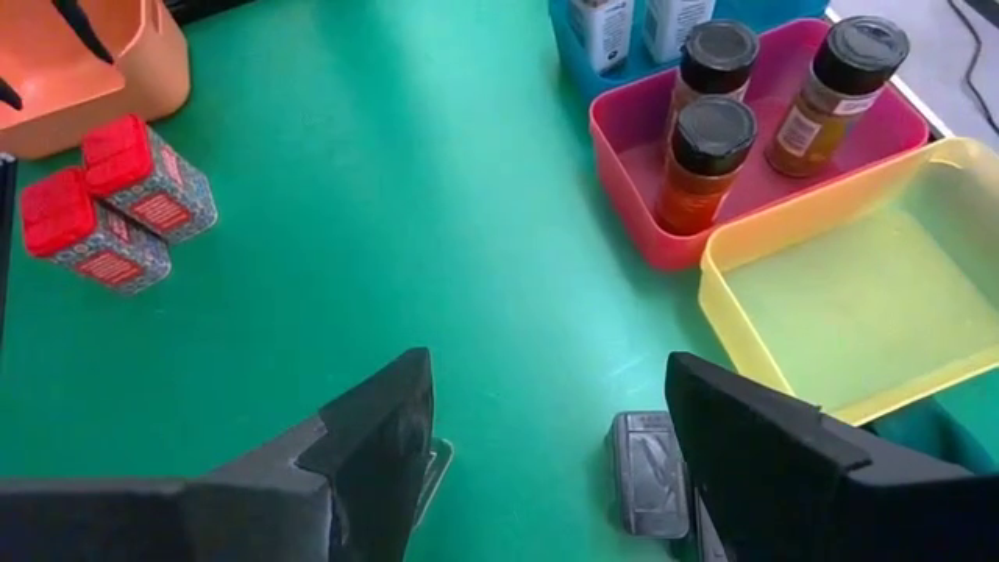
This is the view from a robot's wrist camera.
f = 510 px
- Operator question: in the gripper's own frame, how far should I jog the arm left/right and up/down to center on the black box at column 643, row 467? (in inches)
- right 2.2 inches; down 4.4 inches
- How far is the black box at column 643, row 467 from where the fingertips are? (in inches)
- 6.3 inches
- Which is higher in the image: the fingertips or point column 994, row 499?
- the fingertips
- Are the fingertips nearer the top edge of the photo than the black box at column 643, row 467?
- yes
